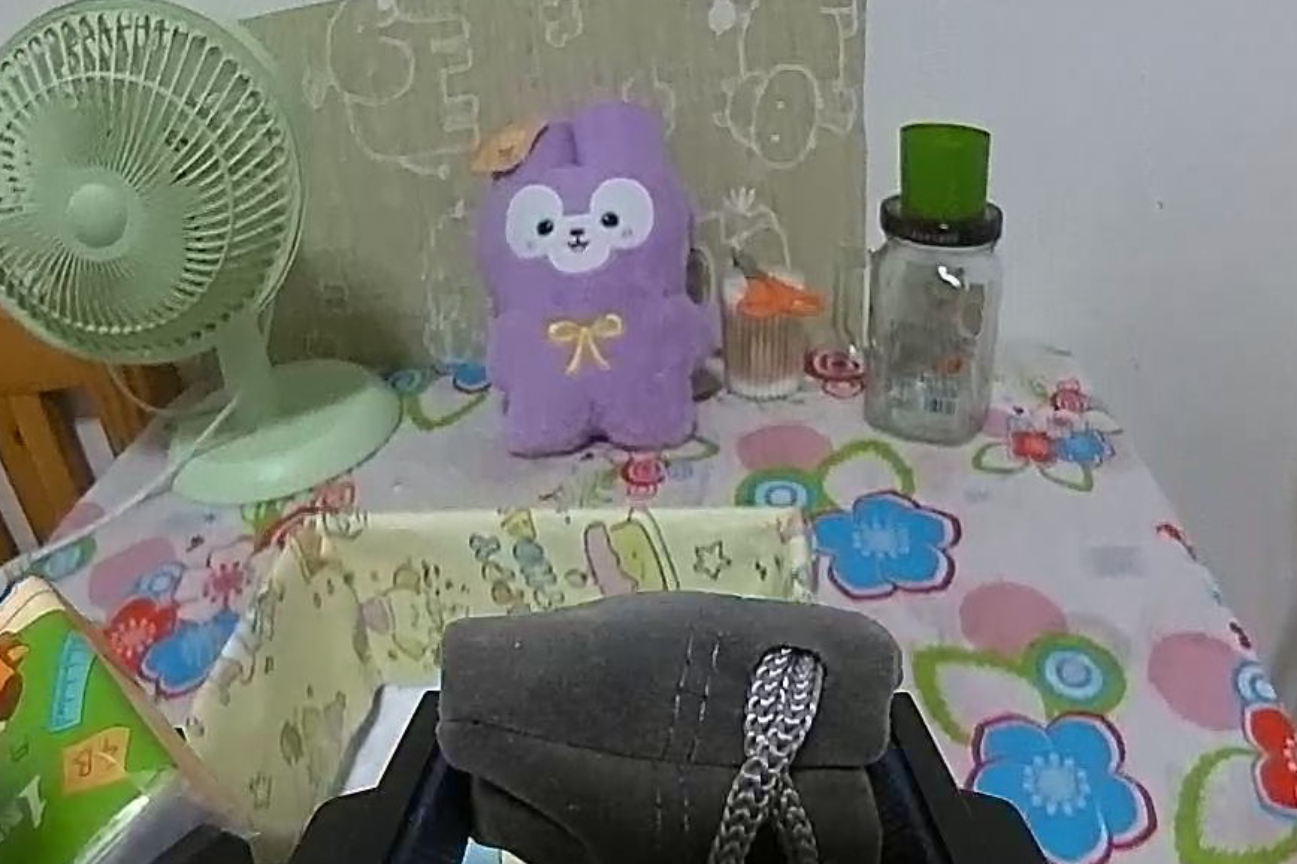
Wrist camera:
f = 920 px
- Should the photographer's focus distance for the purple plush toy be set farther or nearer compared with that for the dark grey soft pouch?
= farther
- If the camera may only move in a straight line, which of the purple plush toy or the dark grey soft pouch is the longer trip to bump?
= the purple plush toy
